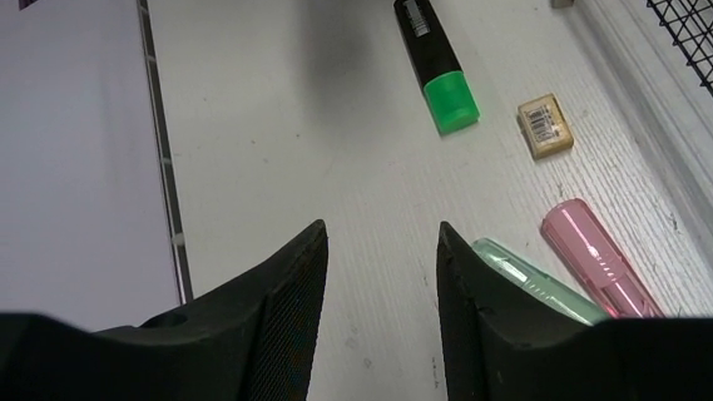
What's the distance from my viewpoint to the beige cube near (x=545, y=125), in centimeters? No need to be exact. 28 cm
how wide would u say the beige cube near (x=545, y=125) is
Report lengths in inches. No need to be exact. 1 in
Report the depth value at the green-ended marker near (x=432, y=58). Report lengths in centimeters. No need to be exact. 31 cm
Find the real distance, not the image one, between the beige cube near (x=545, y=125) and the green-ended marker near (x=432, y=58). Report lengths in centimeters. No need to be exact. 8 cm
